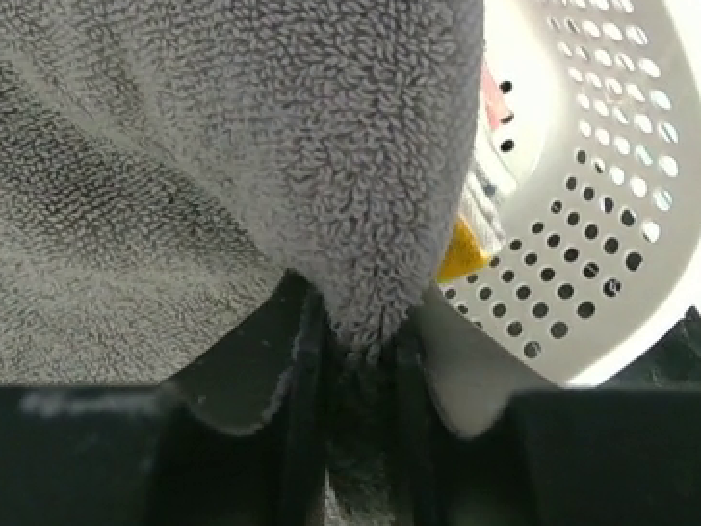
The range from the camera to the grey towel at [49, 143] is 5.6 in.
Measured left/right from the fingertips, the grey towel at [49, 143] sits 2.3 in to the left.
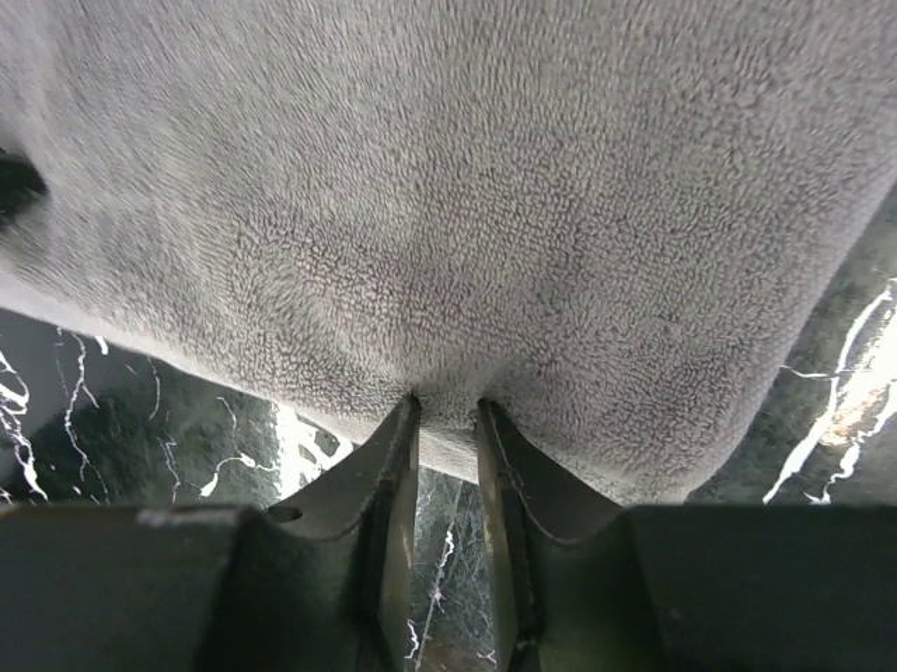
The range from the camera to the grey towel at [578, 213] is 4.5 in.
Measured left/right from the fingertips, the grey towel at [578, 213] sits 1.1 in to the right.
